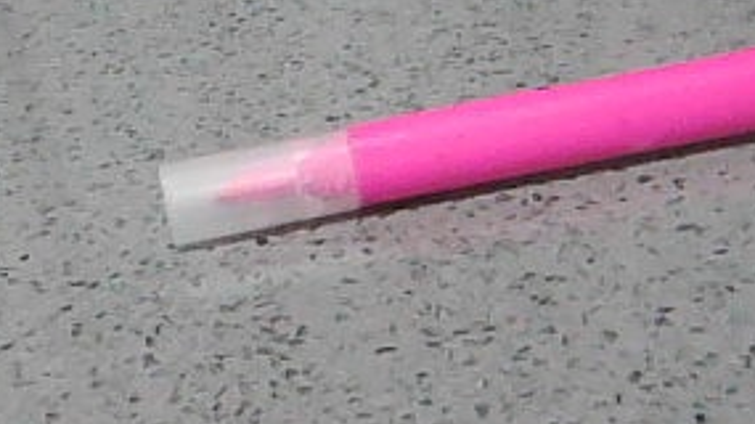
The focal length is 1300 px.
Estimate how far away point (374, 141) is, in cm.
23.3
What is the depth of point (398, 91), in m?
0.27
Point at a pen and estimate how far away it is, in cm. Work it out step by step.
Position in the image: (509, 139)
Opposite edges: (503, 96), (520, 180)
Apparent size = √((520 − 503)² + (180 − 96)²) = 86 px
True size ≈ 1.6 cm
Distance from the camera = focal length × true size ÷ apparent size = 1300 × 1.6 ÷ 86 = 24.2 cm
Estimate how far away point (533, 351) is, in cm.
19.9
